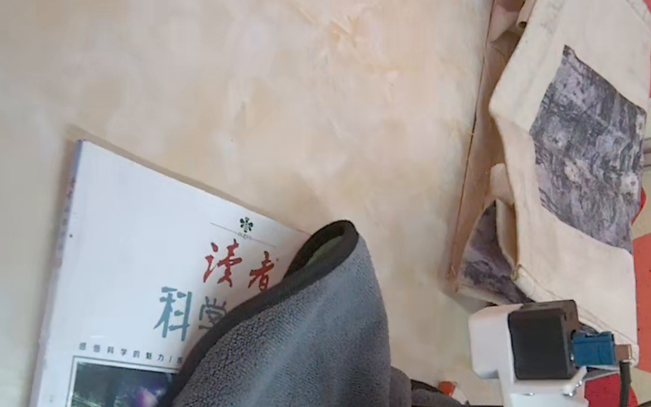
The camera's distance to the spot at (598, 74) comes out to 0.565 meters.
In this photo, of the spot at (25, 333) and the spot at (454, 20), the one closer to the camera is the spot at (25, 333).
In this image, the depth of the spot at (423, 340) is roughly 0.418 meters.
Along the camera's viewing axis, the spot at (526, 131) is 0.533 meters out.
